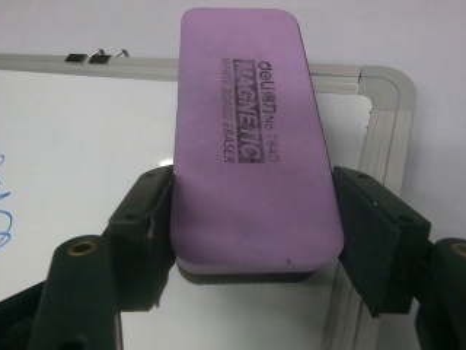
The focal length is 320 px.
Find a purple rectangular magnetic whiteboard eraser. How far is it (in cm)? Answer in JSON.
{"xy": [257, 225], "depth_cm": 8.6}
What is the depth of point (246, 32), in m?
0.137
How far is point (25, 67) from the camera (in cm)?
26.1
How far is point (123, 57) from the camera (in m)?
0.222
